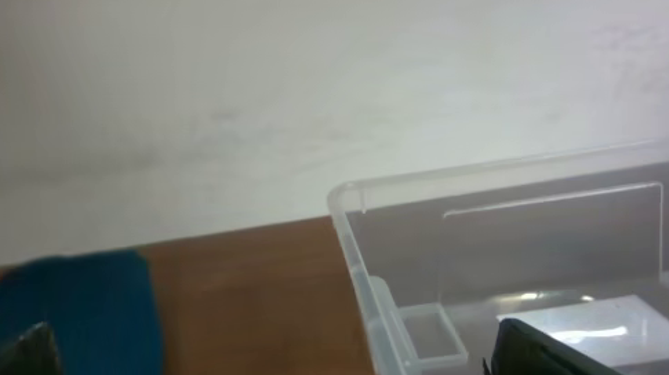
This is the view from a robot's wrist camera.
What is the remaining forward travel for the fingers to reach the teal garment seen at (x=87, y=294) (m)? Estimated 0.278 m.
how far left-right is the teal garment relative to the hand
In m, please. It comes to 0.191 m to the left.
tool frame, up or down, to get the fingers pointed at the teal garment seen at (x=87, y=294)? Go down.
